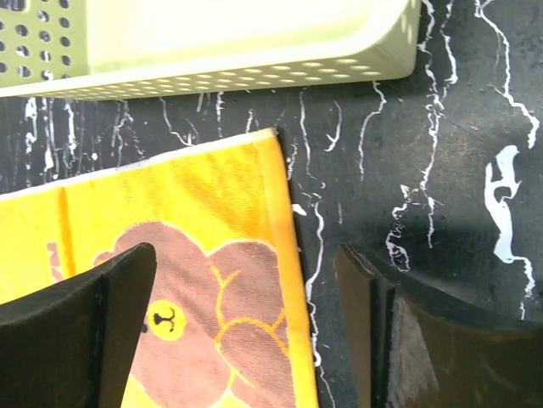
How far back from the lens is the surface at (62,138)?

35.1 centimeters

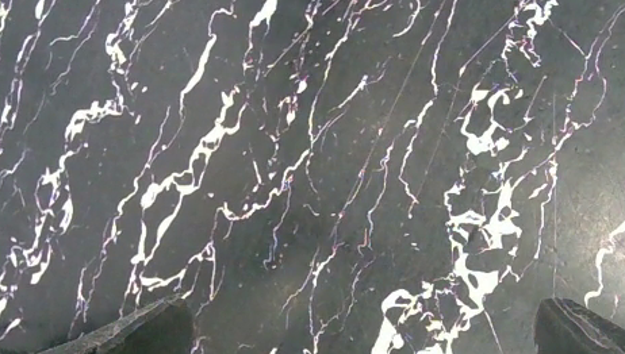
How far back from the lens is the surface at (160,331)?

13.0 centimeters

